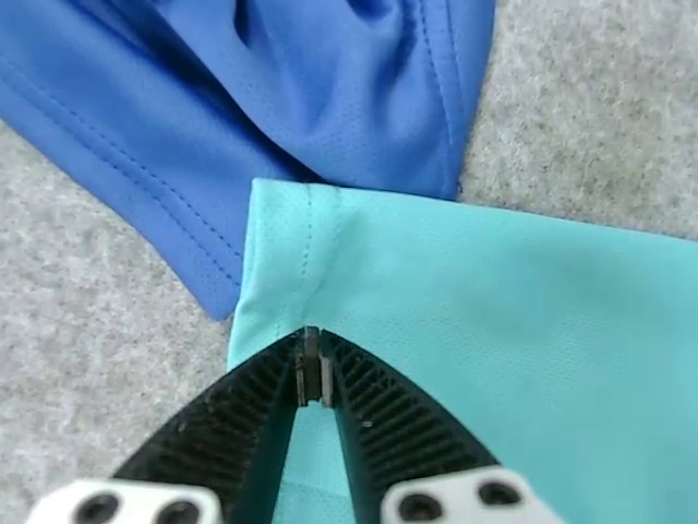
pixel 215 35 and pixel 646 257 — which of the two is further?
pixel 646 257

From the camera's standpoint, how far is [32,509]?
0.461 feet

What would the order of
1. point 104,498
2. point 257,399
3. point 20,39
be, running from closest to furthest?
point 104,498
point 257,399
point 20,39

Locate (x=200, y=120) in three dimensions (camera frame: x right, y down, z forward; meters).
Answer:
(-0.033, -0.033, 0.120)

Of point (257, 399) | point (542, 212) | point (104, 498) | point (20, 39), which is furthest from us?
point (542, 212)

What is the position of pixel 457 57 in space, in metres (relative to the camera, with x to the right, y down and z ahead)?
(0.030, -0.049, 0.123)

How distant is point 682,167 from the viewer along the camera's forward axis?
0.143 m

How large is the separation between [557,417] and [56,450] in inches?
5.51

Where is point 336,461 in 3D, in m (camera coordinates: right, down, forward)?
(0.000, 0.056, 0.136)

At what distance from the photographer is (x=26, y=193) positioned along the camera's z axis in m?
0.134

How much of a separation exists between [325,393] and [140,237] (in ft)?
0.220

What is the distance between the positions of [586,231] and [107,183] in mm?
125

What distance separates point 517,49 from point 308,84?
0.214 ft

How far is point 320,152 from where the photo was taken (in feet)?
0.361

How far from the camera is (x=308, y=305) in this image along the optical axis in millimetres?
125

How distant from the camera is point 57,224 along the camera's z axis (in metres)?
0.135

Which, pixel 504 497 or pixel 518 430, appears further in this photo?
pixel 518 430

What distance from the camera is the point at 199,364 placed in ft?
0.459

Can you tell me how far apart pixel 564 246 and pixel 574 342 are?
2.7 centimetres

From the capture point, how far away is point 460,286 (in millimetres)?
129

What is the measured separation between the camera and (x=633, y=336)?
13.5 cm

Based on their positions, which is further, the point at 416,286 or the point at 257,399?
the point at 416,286
